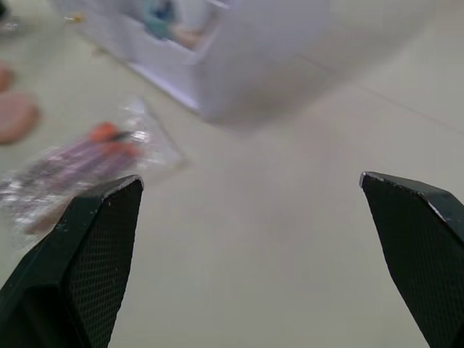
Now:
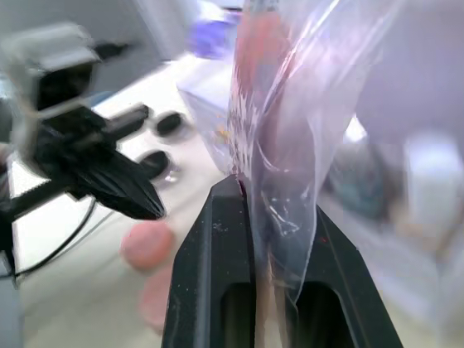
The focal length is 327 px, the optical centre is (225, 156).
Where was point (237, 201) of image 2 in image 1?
on the gripper
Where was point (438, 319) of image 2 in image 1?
[206, 105]
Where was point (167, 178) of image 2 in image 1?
[7, 26]
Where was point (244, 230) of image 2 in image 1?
on the gripper
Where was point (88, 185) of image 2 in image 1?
out of view
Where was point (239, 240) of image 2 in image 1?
on the gripper
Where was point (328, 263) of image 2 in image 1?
on the gripper
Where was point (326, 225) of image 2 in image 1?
on the gripper
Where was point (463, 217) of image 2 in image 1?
[209, 16]
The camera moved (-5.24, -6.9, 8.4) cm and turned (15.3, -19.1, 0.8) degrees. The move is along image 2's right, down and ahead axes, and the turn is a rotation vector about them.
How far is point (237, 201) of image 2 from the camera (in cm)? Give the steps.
Same point in image 1: it moves with the camera, so can't triangulate
Depth ≈ 7.1 cm
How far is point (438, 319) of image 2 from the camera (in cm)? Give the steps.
Same point in image 1: (206, 105)
Lens distortion: small
With the camera's turn undone = (206, 105) rotated by (-15.3, 19.1, -0.8) degrees = (318, 193)
Disparity in y = 193 - 319 = -126 px
Pixels from centre = 193 - 156 = 37 px
Depth = (focal length * move down - pixels from centre * move ahead) / disparity = (327 * (-6.9) - 37 * 8.4) / (-126) = (-2256.3 - 310.8) / (-126) = -2567.1 / (-126) = 20.4 cm
